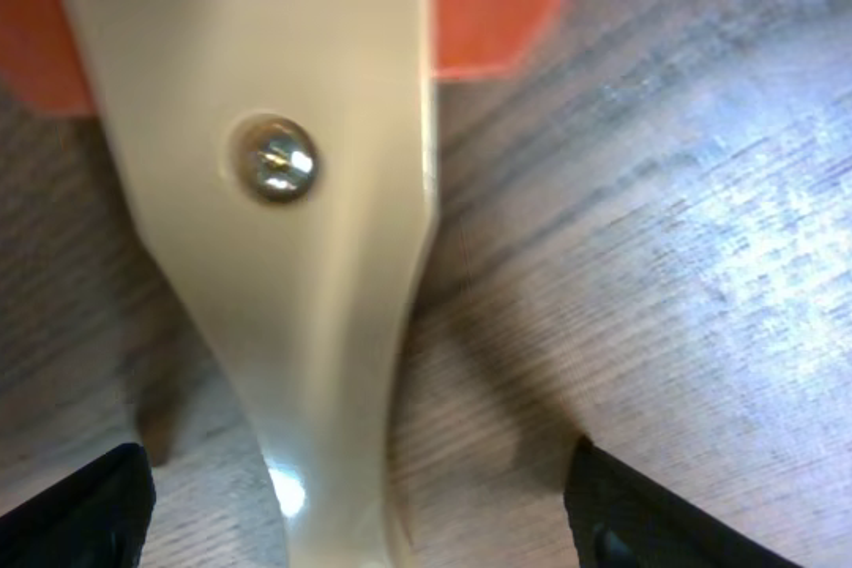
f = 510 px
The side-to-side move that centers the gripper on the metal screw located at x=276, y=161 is 0.8 cm to the left.
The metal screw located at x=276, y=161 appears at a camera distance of 5.5 cm.
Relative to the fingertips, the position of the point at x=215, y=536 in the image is lower.
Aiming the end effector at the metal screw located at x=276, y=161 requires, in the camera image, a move up.
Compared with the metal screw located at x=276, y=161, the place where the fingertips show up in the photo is lower.
